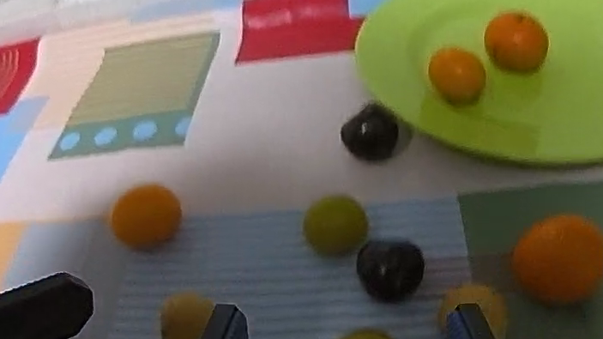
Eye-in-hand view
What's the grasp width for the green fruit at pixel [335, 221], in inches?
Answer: That'd be about 1.1in.
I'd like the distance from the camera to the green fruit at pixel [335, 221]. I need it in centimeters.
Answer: Estimated at 22.9cm.
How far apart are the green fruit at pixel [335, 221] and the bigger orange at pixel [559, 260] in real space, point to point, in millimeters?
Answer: Straight line: 96mm.
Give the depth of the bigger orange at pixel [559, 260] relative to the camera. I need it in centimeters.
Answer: It's roughly 18.9cm from the lens.
